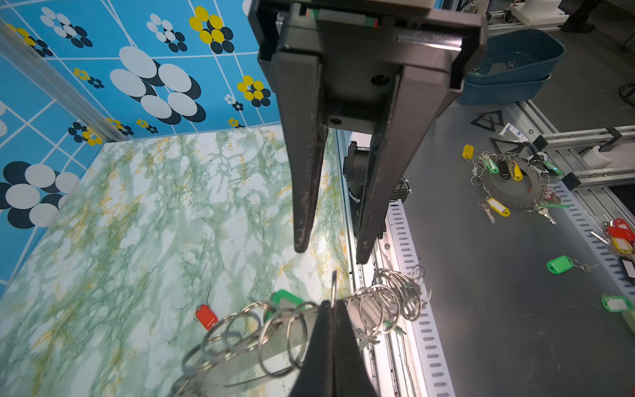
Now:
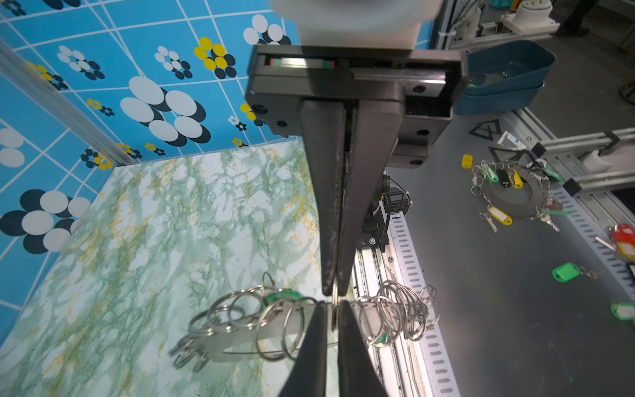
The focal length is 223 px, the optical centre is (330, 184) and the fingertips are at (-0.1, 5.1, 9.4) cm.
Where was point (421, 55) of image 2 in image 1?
[439, 16]
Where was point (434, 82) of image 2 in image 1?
[449, 48]
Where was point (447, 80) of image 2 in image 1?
[463, 48]
